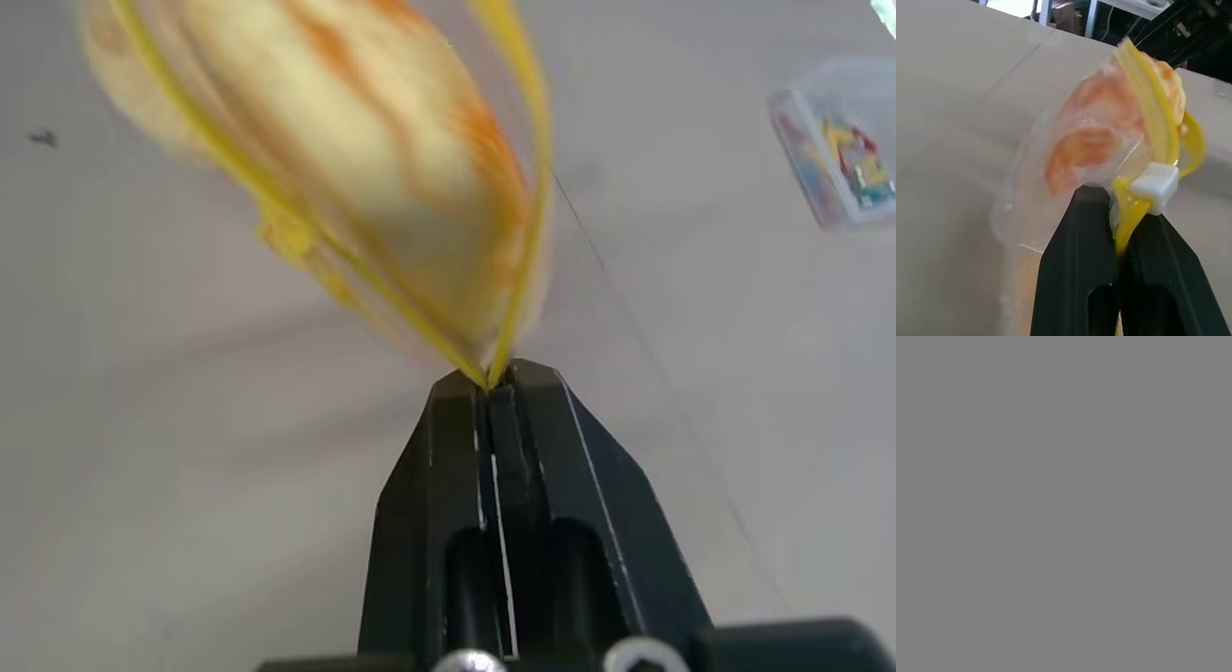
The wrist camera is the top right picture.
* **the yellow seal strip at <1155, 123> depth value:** 0.084 meters
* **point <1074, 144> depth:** 0.129 meters
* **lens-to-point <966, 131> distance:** 0.316 meters
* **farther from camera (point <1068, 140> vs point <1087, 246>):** point <1068, 140>
